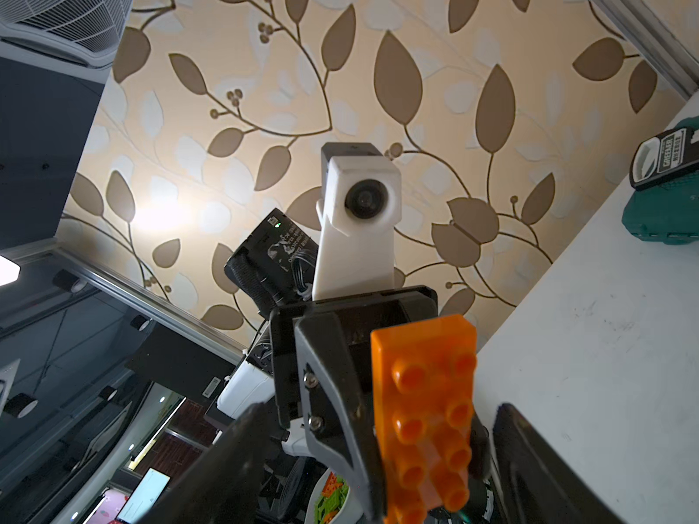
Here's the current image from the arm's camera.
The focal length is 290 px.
To point right at the orange lego brick at pixel (422, 353), I need to shift 1cm right and 2cm up.
